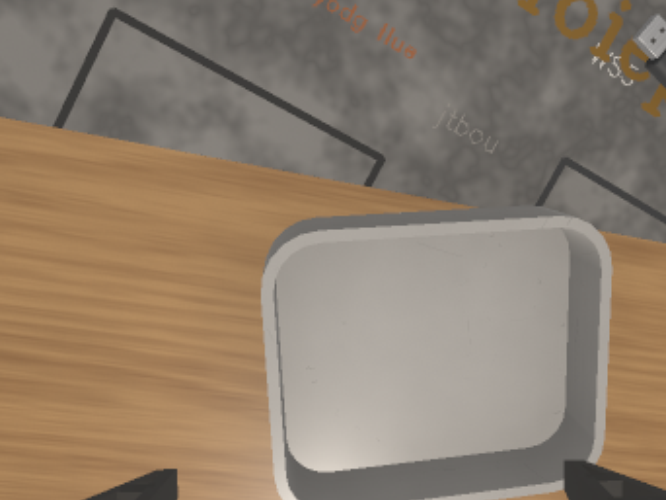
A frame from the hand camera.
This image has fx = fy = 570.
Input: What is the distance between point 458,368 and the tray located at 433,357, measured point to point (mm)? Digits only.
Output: 12
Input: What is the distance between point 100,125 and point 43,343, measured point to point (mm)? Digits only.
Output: 85
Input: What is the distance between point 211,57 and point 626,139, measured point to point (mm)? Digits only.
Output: 167
